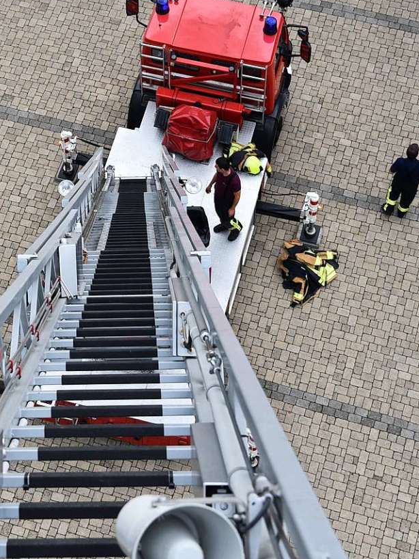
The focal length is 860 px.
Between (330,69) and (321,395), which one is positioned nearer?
(321,395)

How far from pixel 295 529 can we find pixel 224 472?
1.03m

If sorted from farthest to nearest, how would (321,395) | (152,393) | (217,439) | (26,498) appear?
(321,395), (26,498), (152,393), (217,439)

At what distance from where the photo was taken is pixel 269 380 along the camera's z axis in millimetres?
9372

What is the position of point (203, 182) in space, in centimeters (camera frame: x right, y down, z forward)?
(-7, -115, 1018)

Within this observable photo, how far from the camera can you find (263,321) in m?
9.80

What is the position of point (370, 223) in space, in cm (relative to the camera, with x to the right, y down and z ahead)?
(199, -69, 1062)

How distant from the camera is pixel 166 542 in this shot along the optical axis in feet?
6.93

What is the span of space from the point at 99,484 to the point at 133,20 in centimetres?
973

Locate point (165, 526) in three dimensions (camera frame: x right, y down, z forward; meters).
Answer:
(-0.11, 0.63, 2.19)

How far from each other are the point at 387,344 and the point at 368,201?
2052 mm

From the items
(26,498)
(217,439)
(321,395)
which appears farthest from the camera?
(321,395)

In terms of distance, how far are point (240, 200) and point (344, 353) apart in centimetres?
212

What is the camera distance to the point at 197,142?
10042 mm

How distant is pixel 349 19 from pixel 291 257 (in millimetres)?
4087

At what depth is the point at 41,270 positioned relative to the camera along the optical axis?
580cm

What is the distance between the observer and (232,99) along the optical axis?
10344 mm

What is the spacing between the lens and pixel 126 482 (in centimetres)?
362

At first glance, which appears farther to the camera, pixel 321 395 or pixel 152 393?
pixel 321 395

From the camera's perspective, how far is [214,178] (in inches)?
371

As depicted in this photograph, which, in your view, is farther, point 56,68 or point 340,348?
point 56,68

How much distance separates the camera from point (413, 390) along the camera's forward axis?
9.34 m

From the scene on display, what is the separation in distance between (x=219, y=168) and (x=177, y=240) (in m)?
2.62
